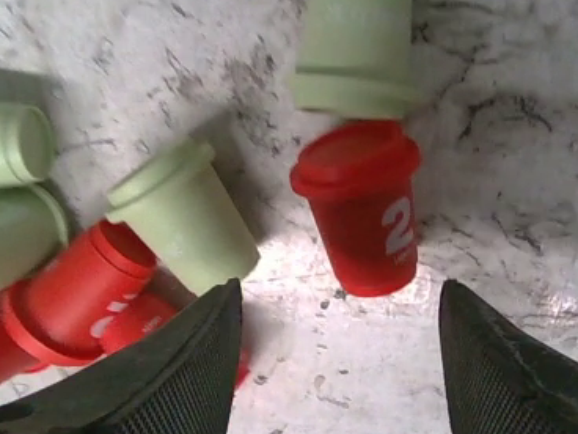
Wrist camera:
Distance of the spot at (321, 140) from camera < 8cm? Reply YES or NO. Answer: NO.
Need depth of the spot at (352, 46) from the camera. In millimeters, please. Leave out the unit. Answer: 151
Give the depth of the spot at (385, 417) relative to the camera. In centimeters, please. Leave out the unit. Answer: 21.4
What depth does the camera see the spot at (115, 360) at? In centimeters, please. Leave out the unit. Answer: 9.9
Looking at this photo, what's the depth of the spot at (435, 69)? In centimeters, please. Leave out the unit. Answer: 17.6
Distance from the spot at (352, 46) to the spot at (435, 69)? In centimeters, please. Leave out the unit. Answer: 3.7
